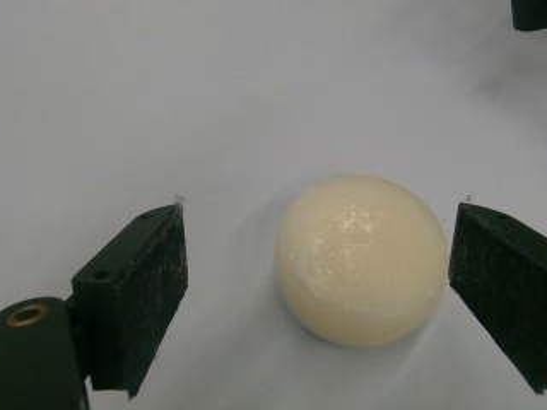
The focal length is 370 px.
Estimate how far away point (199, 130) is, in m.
0.21
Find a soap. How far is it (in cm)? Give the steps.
Location: (361, 257)
Edges: (355, 346), (368, 176)
Size in the image = √((368 - 355)² + (346 - 176)²) = 170 px
Real size ≈ 6.5 cm
Distance = focal length · real size / size in the image = 370 · 6.5 / 170 = 14.1 cm
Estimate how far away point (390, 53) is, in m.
0.25
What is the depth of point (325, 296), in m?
0.13
